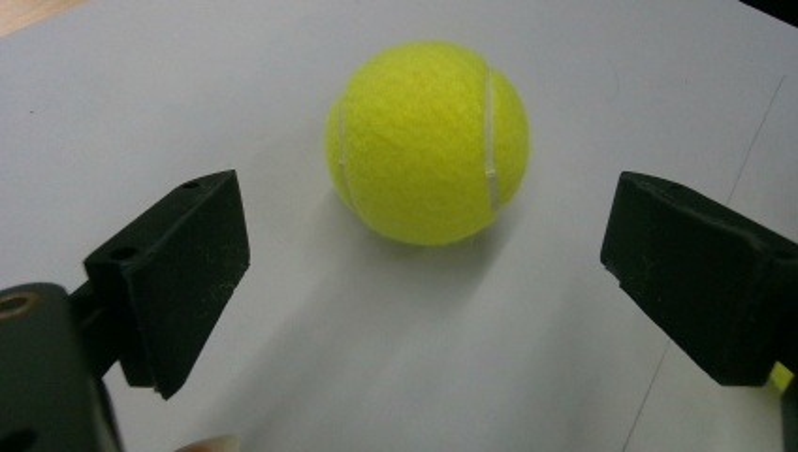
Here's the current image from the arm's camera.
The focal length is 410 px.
open gripper how much for the fuzzy yellow-green felt tennis ball at (x=428, y=142), in m? No need to be exact.
0.06 metres
How far does the fuzzy yellow-green felt tennis ball at (x=428, y=142) lie from the point of view of this shot, in m? No need to be exact.
0.11 metres
